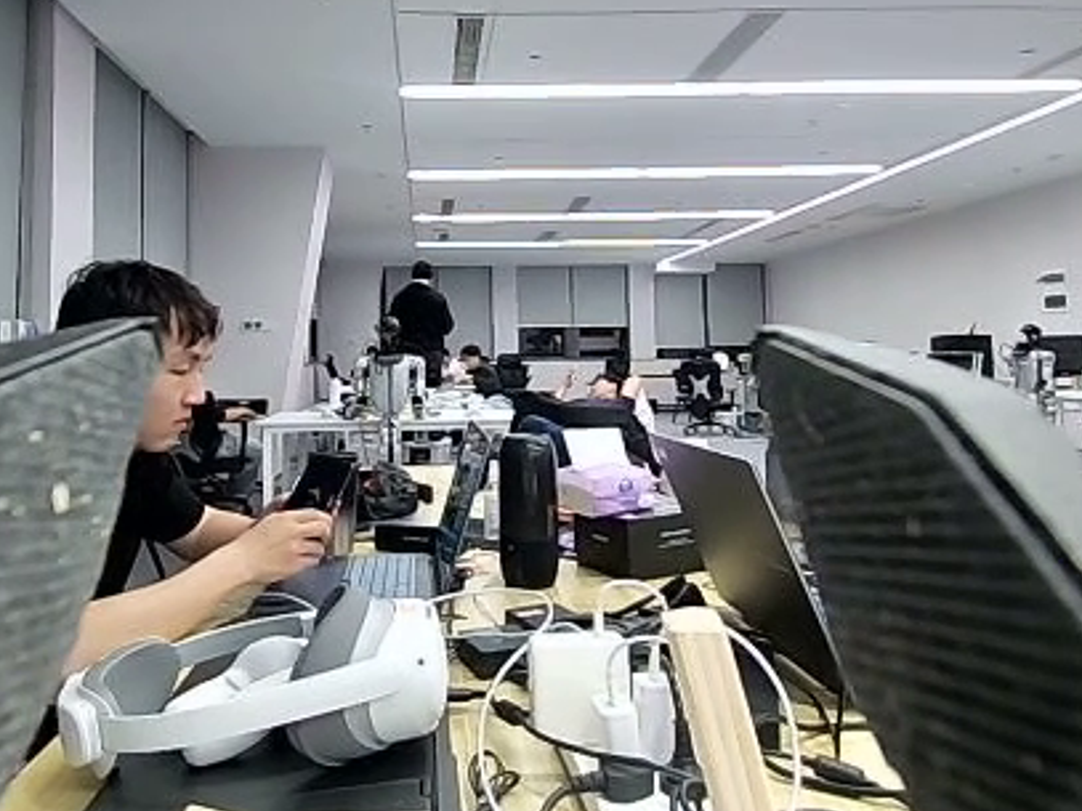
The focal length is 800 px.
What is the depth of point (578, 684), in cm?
61.2
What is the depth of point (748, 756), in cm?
28.3
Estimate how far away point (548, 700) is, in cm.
61.5
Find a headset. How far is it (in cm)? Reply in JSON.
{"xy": [346, 676], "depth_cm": 59.2}
